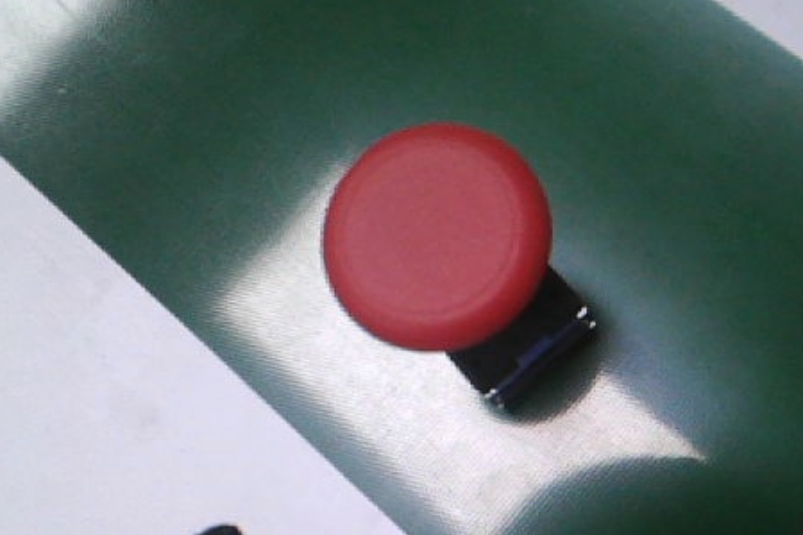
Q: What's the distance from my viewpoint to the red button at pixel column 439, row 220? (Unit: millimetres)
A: It's 136 mm away.
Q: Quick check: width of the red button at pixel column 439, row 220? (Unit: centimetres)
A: Close to 3.6 cm.
